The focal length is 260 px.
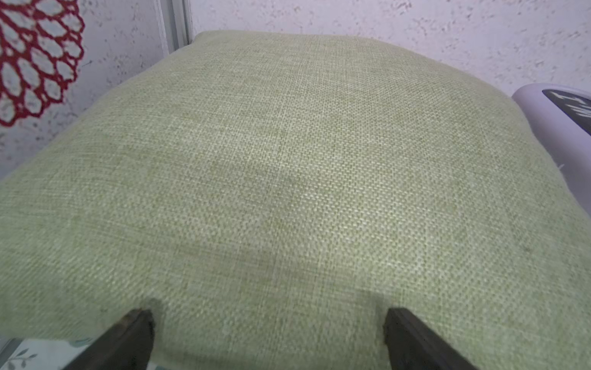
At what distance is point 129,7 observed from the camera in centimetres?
29.2

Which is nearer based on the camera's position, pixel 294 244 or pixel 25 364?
pixel 294 244

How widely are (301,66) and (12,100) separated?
23.4 centimetres

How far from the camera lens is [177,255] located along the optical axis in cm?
10.0

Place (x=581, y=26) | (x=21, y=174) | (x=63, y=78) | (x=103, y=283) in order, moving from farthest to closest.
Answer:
(x=581, y=26), (x=63, y=78), (x=21, y=174), (x=103, y=283)

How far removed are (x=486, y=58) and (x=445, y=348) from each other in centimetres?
41.8

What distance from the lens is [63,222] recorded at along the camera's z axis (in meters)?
0.103

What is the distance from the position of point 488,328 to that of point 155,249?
0.130 m

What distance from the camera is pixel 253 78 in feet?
0.560

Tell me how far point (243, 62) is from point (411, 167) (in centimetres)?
13.5

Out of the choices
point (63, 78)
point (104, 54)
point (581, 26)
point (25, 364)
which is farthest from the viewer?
point (581, 26)

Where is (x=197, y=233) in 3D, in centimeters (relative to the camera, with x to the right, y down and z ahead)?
(-4.1, 1.8, 10.4)

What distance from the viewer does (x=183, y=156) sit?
121 mm

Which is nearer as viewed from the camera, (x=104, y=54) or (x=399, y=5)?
(x=104, y=54)

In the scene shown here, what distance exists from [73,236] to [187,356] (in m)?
0.065

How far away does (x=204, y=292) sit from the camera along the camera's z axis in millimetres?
96

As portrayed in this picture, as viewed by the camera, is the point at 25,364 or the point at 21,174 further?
the point at 25,364

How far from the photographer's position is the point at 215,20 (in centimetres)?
37.3

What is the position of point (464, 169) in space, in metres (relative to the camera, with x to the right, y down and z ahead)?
(0.088, -0.008, 0.142)

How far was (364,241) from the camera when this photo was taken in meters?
0.111

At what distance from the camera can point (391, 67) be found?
0.694 feet

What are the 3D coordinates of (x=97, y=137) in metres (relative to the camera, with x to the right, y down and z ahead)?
(-0.103, -0.023, 0.125)

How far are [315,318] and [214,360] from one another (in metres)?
0.040
